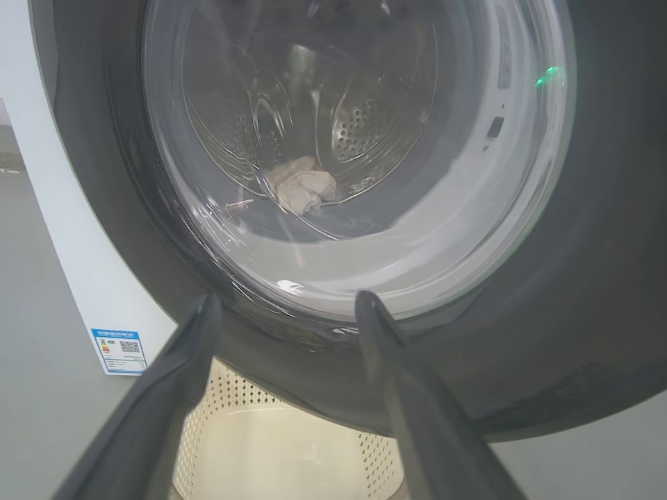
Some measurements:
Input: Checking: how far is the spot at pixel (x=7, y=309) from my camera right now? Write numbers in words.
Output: Twenty-three inches
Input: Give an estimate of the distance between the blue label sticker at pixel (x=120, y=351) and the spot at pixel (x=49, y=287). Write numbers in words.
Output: Twelve inches
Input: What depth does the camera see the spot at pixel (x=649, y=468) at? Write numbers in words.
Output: Twenty-two inches
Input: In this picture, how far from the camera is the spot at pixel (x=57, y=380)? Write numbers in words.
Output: Twenty inches
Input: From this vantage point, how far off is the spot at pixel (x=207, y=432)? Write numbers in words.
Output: Nineteen inches
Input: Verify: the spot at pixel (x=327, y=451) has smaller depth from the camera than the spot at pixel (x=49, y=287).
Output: Yes
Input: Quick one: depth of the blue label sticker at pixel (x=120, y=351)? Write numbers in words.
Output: Nineteen inches
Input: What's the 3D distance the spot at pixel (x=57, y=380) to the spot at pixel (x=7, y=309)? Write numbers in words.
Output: Eight inches
